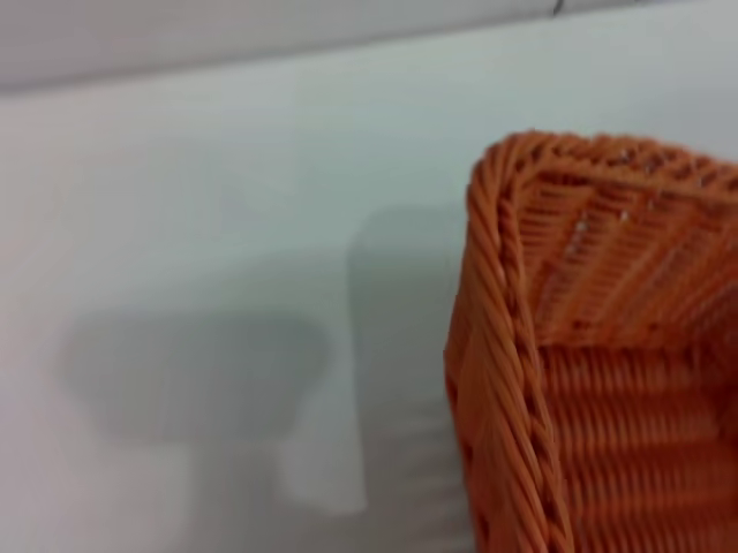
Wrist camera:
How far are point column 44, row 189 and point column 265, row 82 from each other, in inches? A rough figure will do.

5 inches

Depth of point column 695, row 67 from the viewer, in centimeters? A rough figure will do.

49 centimeters

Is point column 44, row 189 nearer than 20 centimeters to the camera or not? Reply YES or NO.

NO

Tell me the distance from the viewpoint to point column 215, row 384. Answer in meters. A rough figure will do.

0.33 meters

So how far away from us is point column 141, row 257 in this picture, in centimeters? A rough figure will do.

35 centimeters

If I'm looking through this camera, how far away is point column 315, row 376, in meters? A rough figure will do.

0.34 meters

